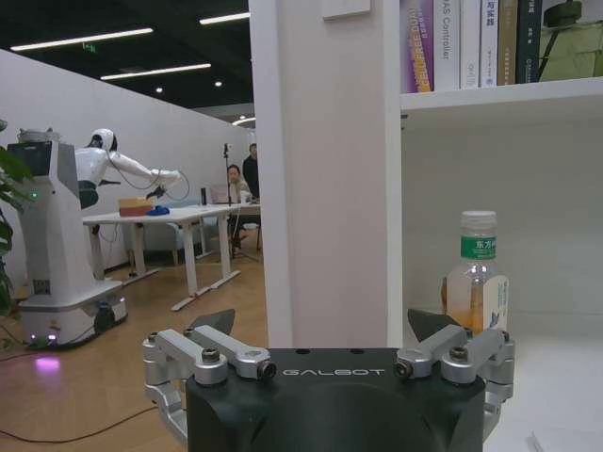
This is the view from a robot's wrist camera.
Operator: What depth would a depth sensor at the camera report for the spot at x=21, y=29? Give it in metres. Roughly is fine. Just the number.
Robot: 6.4
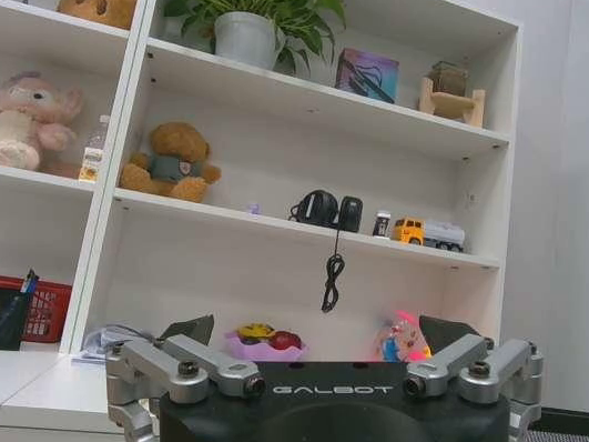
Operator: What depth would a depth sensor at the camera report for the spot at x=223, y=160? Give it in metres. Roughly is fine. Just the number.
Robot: 1.2
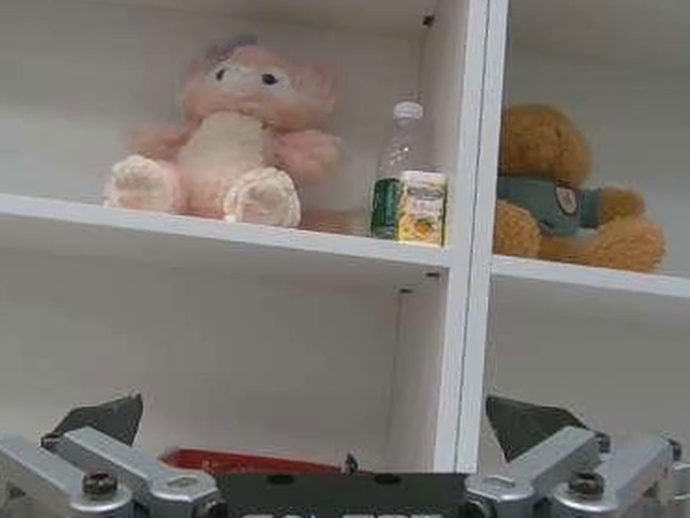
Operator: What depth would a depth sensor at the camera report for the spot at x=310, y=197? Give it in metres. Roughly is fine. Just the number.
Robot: 0.9
